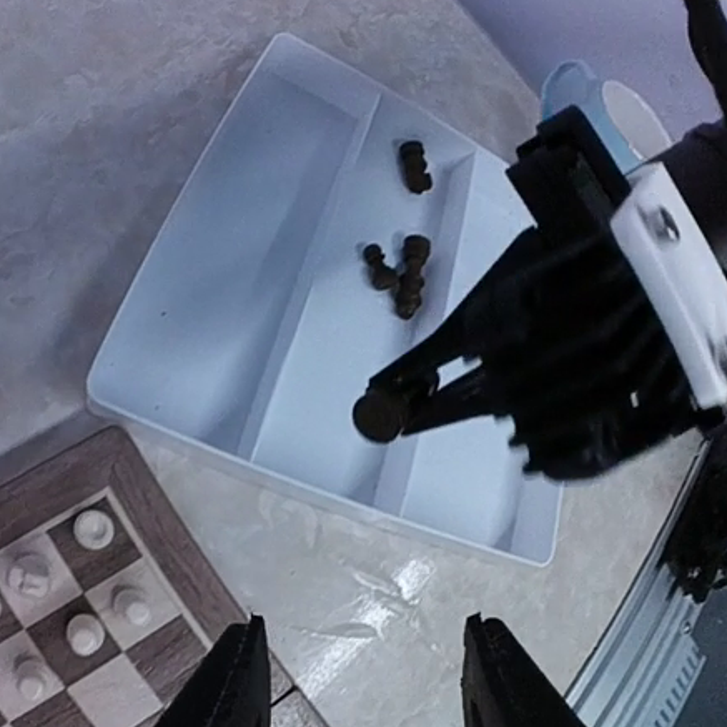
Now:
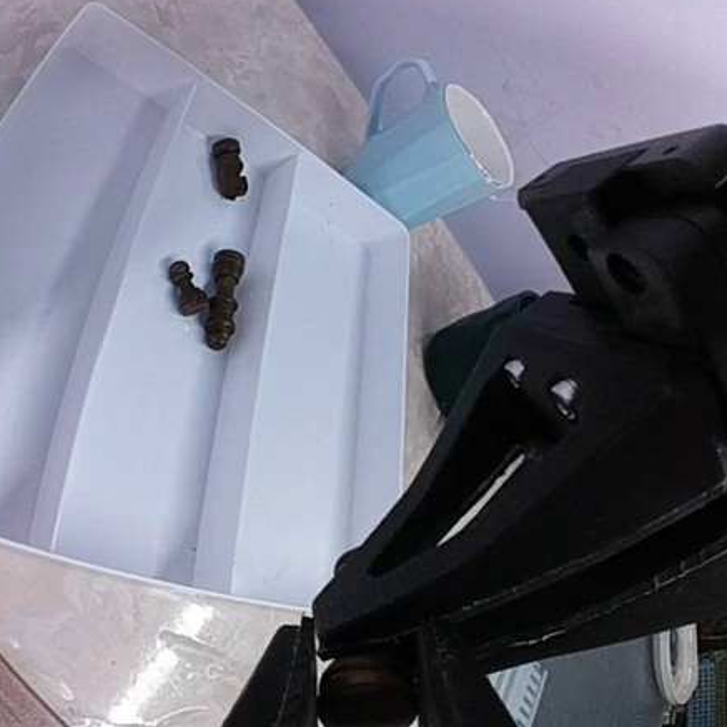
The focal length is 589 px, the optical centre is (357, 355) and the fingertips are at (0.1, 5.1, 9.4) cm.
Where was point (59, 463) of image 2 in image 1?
[264, 397]
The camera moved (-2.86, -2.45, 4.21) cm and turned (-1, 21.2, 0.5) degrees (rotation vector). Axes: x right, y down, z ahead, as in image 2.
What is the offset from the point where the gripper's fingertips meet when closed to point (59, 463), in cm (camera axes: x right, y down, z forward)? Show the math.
Same point in image 1: (264, 397)
Lens distortion: too large to triangulate
Estimated depth ≈ 20.8 cm
Right of the camera ≈ -11.7 cm
Down from the camera ≈ 4.2 cm
Offset = (right, down, depth) - fingertips = (-11.7, 4.2, 20.8) - (0.1, 5.1, 9.4) = (-11.8, -0.9, 11.4) cm
Between the fingers? no
